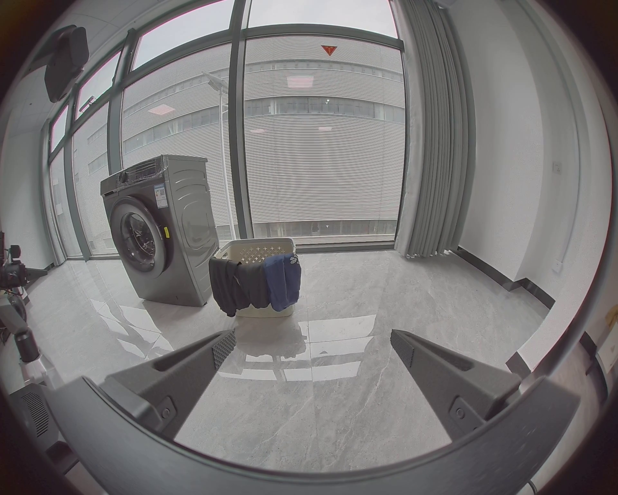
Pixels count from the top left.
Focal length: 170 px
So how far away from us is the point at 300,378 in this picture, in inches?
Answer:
About 21.1 in
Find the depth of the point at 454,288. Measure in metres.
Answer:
About 0.958 m
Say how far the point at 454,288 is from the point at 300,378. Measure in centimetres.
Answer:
About 117.9 cm
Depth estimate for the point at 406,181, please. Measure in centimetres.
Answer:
About 124.7 cm
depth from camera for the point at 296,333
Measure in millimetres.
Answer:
About 739 mm
